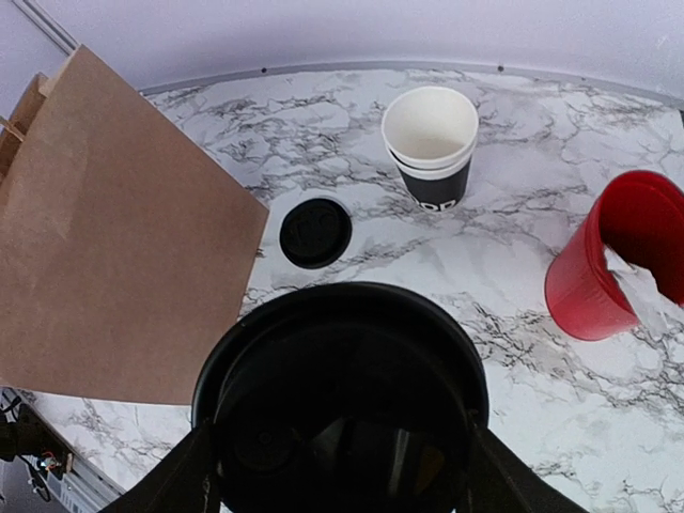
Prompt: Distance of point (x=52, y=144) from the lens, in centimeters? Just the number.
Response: 20.2

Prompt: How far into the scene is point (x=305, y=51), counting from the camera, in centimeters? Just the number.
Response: 56.3

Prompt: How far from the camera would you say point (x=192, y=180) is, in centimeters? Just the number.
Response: 34.4

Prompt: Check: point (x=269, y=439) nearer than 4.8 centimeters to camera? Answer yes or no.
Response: no

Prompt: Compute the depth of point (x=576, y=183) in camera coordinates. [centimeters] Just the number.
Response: 36.6

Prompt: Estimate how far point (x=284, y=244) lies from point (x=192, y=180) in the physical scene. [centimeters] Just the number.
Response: 14.3

